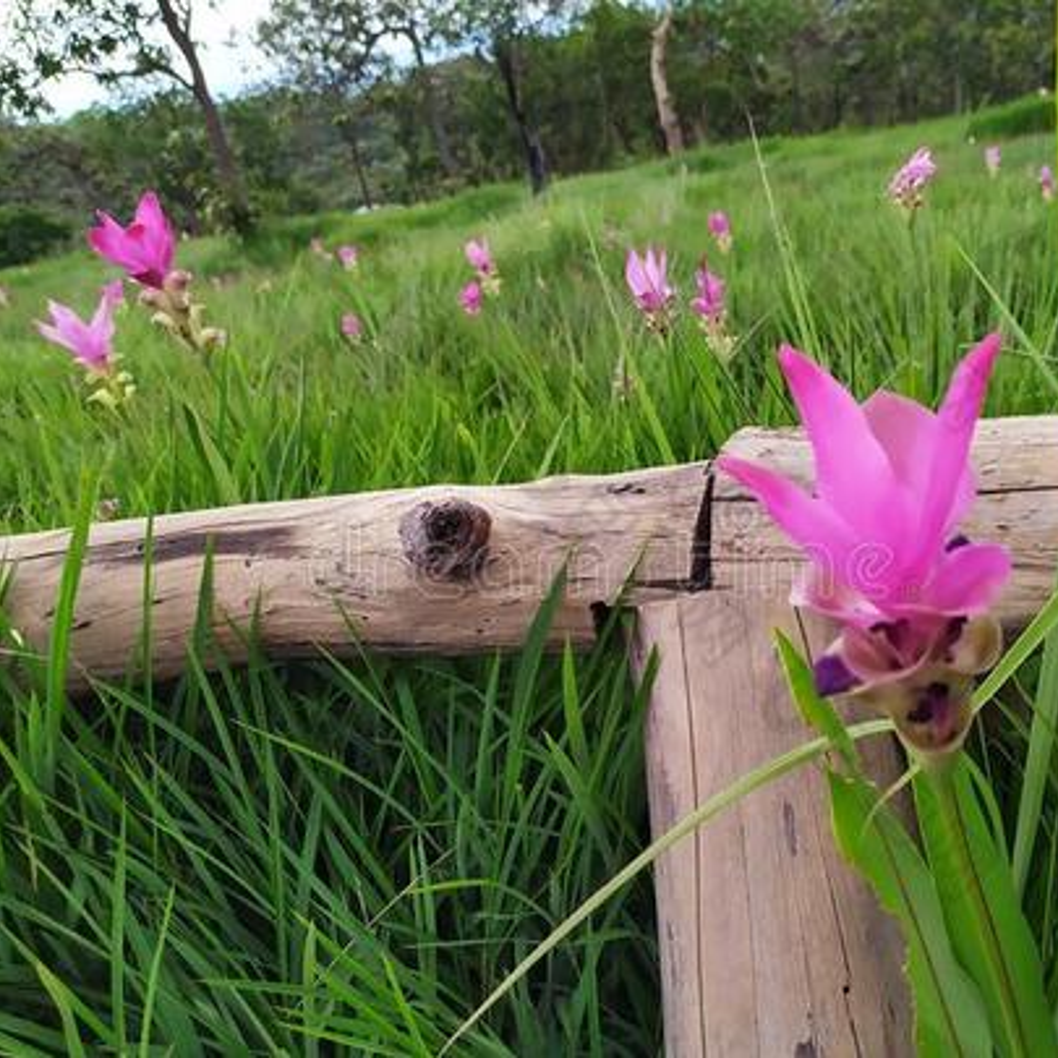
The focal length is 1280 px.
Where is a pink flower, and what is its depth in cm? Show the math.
Position in the image: (886, 529)
Opposite edges: (871, 398), (928, 732)
Size in the image = √((928 - 871)² + (732 - 398)²) = 339 px
Actual size ≈ 11.0 cm
Distance from the camera = focal length × actual size / size in the image = 1280 × 11.0 / 339 = 41.5 cm
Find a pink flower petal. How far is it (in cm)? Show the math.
Position in the image: (954, 448)
Opposite edges: (923, 560), (983, 338)
Size in the image = √((983 - 923)² + (560 - 338)²) = 230 px
Actual size ≈ 7.2 cm
Distance from the camera = focal length × actual size / size in the image = 1280 × 7.2 / 230 = 40.1 cm
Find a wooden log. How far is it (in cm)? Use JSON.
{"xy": [1051, 489], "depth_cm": 84.1}
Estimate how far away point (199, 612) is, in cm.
95.7
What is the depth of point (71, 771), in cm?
92.7
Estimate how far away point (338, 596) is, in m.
0.95
